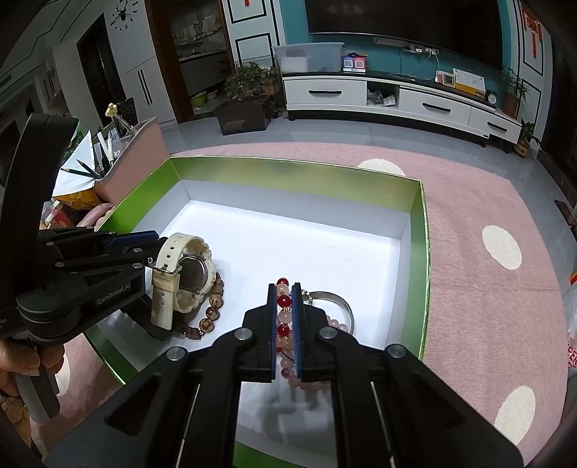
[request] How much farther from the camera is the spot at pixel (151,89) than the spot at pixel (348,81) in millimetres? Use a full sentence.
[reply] The spot at pixel (151,89) sits deeper in the scene than the spot at pixel (348,81), by 623 millimetres.
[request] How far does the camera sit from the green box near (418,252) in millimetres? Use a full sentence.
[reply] From the lens, the green box near (418,252) is about 124 millimetres away.
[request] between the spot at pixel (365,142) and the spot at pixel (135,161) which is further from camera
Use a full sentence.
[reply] In this photo, of the spot at pixel (365,142) and the spot at pixel (135,161), the more distant one is the spot at pixel (365,142).
